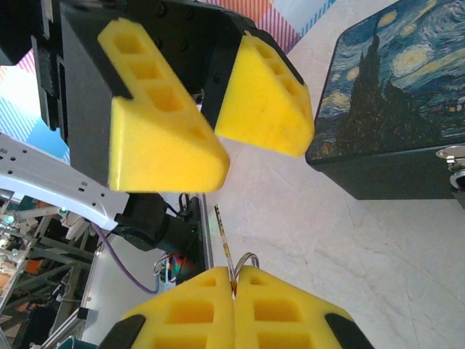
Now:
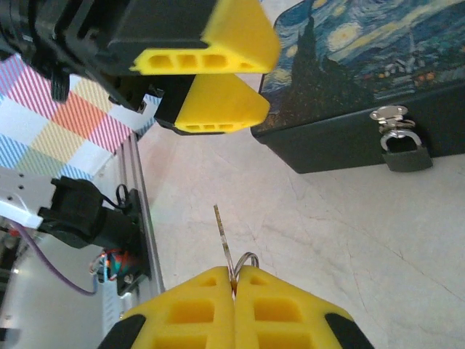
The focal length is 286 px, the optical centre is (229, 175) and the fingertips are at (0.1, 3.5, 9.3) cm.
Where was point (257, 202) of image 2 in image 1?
[312, 224]
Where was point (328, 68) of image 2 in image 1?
[390, 96]
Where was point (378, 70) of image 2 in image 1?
[449, 102]
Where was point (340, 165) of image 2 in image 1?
[403, 196]
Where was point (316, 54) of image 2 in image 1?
[379, 79]
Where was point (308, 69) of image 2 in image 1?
[369, 95]
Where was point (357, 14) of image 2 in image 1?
[428, 35]
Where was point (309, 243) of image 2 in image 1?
[363, 277]
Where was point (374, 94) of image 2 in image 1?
[442, 130]
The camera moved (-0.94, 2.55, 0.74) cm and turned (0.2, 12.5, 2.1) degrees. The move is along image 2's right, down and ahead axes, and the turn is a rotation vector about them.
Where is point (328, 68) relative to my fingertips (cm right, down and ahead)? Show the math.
Match in image 1: (390, 96)
Lens distortion: small
Corrected for the turn = (390, 96) rotated by (-0.2, -12.5, -2.1) degrees = (313, 100)
Disparity in y = 100 - 68 = 32 px
Pixels from centre = 100 - 175 = -75 px
Depth = (focal length × move down - pixels from centre × move ahead) / disparity = (286 × 2.55 - (-75) × 0.74) / 32 = (729.3 - (-55.5)) / 32 = 784.8 / 32 = 24.5 cm
Right of the camera = (x - centre x) × depth / focal length = (328 - 229) × 24.5 / 286 = 8.5 cm
Down from the camera = (y - centre y) × depth / focal length = (68 - 175) × 24.5 / 286 = -9.2 cm
From the fingertips = (right, down, depth) - fingertips = (8.5, -9.2, 24.5) - (0.1, 3.5, 9.3) = (8.4, -12.7, 15.2) cm
Is that point where the fingertips would close? no
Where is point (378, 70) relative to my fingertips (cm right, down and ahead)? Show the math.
Match in image 1: (449, 102)
Lens distortion: small
Corrected for the turn = (449, 102) rotated by (-0.2, -12.5, -2.1) degrees = (360, 106)
Disparity in y = 106 - 70 = 36 px
Pixels from centre = 106 - 175 = -69 px
Depth = (focal length × move down - pixels from centre × move ahead) / disparity = (286 × 2.55 - (-69) × 0.74) / 36 = (729.3 - (-51.06)) / 36 = 780.36 / 36 = 21.7 cm
Right of the camera ≈ 11.4 cm
Down from the camera ≈ -8.1 cm
From the fingertips = (right, down, depth) - fingertips = (11.4, -8.1, 21.7) - (0.1, 3.5, 9.3) = (11.3, -11.6, 12.4) cm
Is that point where the fingertips would close? no
